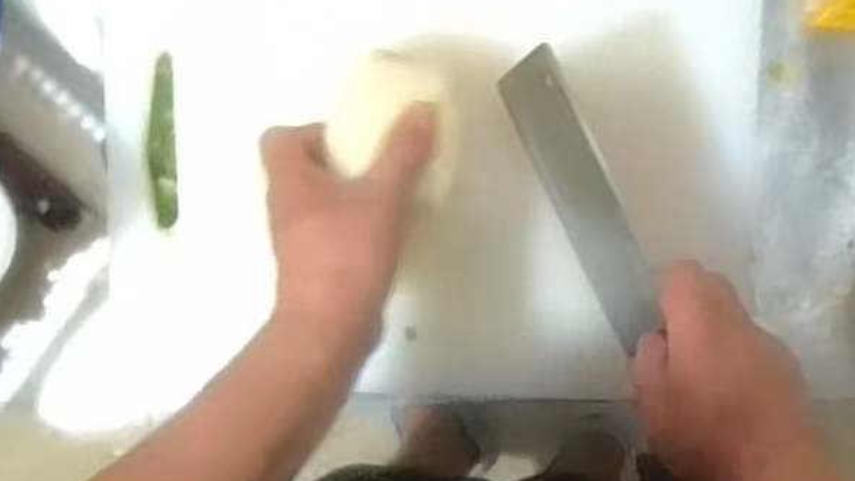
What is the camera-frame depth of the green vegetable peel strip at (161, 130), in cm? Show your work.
Edge pixels: (157, 57), (163, 230)
Physical size across the line of sight ≈ 10.9 cm
Apparent size = sqrt((163 - 157)^2 + (230 - 57)^2) = 173 px
Focal length ≈ 970 px
Depth = focal length * physical size / apparent size = 970 * 10.9 / 173 = 61.1 cm
